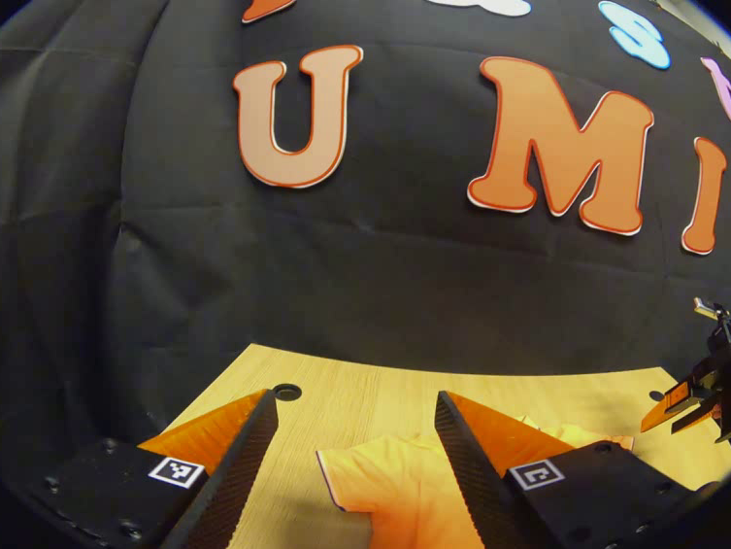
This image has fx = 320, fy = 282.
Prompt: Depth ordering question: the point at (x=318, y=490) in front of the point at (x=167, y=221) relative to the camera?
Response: yes

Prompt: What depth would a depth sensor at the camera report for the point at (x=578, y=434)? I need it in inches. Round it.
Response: 15

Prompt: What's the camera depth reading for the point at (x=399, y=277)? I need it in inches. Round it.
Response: 22

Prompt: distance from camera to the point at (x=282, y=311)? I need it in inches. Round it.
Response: 25

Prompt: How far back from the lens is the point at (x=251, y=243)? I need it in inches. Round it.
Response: 23

